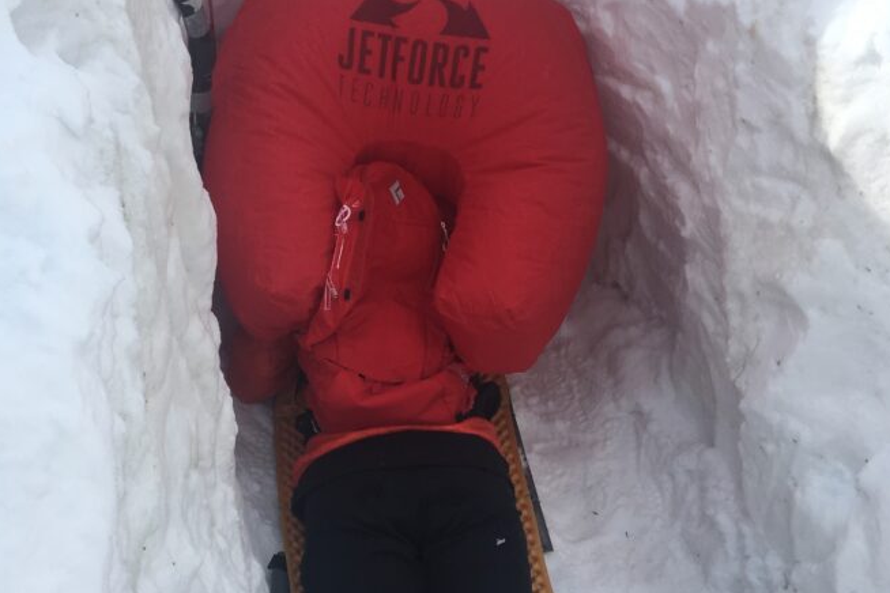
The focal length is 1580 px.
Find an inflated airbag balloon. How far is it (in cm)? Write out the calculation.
Position in the image: (419, 117)
Edges: (219, 53), (595, 229)
Apparent span = sqrt((595 - 219)^2 + (229 - 53)^2) = 415 px
Actual span ≈ 82.2 cm
Distance = focal length * actual span / apparent span = 1580 * 82.2 / 415 = 313.0 cm
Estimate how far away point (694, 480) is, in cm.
307.8
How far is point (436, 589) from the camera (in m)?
2.834
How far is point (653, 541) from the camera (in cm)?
308.8
